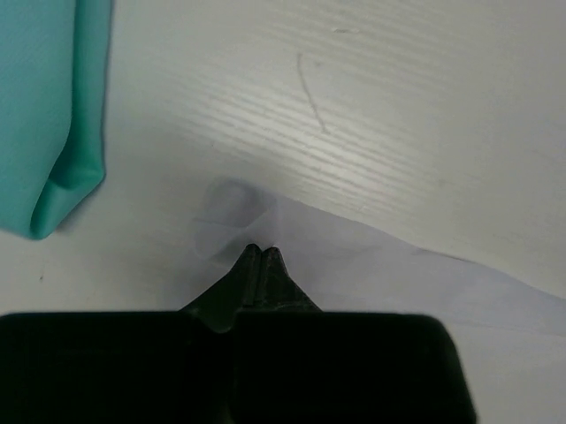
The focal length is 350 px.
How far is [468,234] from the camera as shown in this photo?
0.179 m

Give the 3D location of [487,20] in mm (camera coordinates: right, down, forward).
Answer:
(102, -94, 165)

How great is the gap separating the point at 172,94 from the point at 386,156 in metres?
0.107

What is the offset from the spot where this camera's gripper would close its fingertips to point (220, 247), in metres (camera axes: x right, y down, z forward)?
(-0.022, -0.001, 0.024)

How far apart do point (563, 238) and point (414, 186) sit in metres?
0.087

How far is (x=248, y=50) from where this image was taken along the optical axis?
0.529ft

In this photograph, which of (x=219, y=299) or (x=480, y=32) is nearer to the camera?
(x=219, y=299)

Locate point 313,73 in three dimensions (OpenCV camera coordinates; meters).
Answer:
(0.018, -0.067, 0.164)

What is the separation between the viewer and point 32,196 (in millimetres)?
134

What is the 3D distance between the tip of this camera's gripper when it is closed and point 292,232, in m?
0.029

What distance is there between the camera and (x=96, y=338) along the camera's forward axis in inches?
1.31

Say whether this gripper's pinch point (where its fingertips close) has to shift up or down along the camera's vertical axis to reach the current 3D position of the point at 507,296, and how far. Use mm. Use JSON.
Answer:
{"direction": "down", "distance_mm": 27}

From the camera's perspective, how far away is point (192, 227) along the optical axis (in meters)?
0.171

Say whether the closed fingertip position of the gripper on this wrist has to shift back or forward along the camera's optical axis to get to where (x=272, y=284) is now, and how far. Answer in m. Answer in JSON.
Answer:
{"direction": "back", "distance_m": 0.050}

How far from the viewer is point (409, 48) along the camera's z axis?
0.540 ft

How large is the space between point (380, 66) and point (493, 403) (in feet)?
0.634

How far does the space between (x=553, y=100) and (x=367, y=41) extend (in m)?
0.099

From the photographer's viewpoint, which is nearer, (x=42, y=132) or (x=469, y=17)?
(x=42, y=132)

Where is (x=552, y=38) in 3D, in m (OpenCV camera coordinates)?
(0.134, -0.086, 0.167)

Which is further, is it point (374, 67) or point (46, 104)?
point (374, 67)

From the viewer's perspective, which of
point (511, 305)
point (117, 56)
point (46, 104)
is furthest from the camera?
point (511, 305)

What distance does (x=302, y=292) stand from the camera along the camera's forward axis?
94 mm

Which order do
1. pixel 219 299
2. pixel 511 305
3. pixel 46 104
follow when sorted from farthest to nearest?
pixel 511 305
pixel 46 104
pixel 219 299

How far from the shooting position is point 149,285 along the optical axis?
17.4 centimetres

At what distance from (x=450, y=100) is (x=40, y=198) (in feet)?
0.630

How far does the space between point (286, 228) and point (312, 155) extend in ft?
0.125

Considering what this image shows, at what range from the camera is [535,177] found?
176 millimetres
